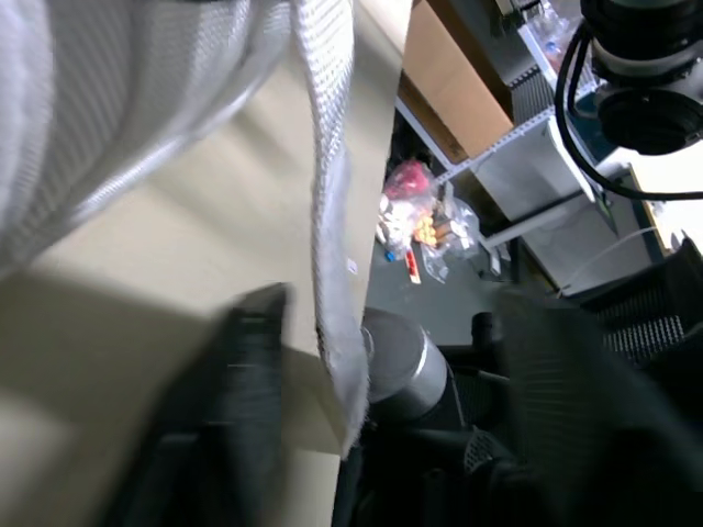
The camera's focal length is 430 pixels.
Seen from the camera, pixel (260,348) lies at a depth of 8.5 centimetres.
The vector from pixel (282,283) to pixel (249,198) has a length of 2.8 centimetres.
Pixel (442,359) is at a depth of 36.5 centimetres.
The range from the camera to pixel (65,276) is 7.8 centimetres.
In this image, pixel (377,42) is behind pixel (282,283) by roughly 14.0 centimetres.
